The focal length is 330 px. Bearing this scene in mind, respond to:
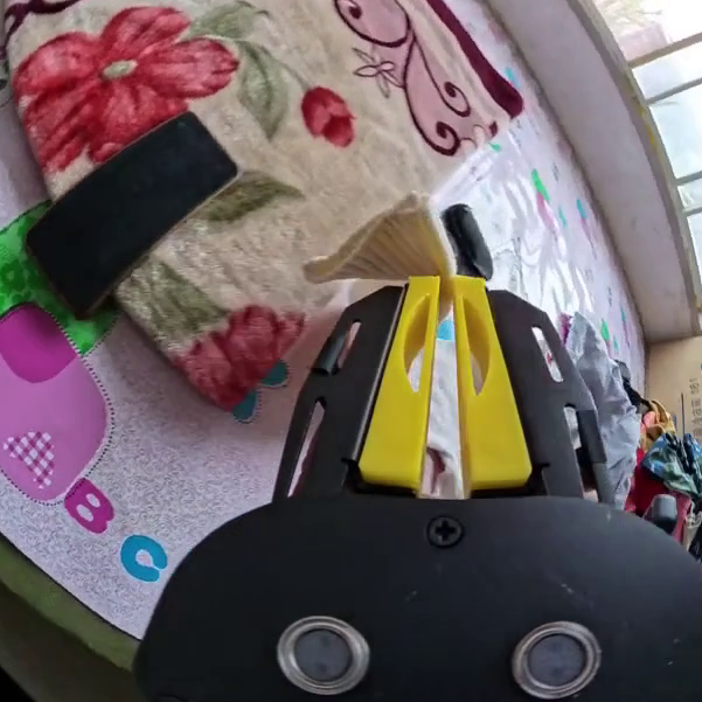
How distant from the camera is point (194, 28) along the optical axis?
0.302 m

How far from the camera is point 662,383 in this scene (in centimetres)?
154.1

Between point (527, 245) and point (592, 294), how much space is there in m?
0.607

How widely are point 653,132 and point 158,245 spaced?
7.523 feet

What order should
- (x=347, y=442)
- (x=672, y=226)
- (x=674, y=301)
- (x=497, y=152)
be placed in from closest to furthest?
(x=347, y=442), (x=497, y=152), (x=672, y=226), (x=674, y=301)

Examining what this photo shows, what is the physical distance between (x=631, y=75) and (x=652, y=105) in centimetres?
28.8

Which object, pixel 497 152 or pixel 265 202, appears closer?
pixel 265 202

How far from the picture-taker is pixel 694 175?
1071 mm

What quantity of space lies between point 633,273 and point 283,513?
2502 mm

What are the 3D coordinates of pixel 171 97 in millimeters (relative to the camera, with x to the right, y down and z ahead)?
(-247, -287, 303)

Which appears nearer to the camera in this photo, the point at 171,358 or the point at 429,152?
the point at 171,358

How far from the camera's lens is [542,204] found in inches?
35.27

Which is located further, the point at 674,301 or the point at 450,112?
the point at 674,301

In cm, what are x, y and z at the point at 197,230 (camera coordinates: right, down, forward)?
(-17.5, -12.2, 33.5)

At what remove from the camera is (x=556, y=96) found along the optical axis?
1.196m

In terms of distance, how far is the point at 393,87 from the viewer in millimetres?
515

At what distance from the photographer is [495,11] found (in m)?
1.034

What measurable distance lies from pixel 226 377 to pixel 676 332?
2832 millimetres

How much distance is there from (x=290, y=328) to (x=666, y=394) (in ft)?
7.704

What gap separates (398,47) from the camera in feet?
1.748

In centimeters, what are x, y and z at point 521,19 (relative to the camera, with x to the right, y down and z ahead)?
(82.5, -178.3, 99.2)

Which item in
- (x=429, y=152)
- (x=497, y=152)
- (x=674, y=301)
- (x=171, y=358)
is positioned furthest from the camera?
(x=674, y=301)

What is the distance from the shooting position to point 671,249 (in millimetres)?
1352
